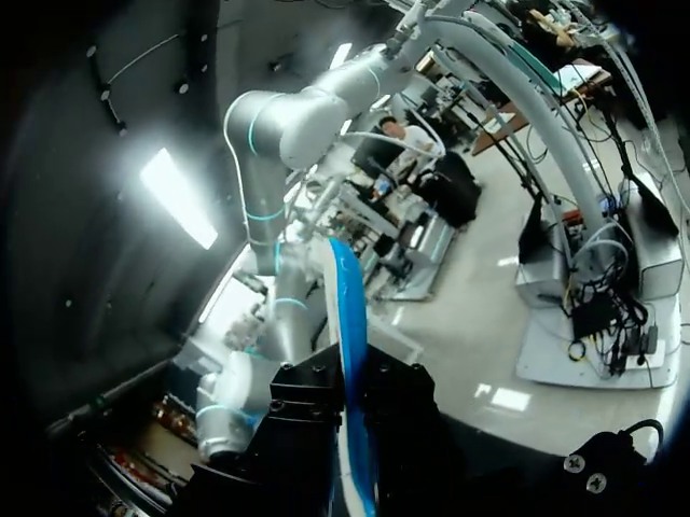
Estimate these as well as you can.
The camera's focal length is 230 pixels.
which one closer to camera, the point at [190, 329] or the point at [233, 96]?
point at [233, 96]
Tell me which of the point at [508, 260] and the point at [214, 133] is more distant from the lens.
point at [214, 133]
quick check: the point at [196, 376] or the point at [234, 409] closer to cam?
point at [234, 409]
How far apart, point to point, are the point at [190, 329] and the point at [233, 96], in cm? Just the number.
470
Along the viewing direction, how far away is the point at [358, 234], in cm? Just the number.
401
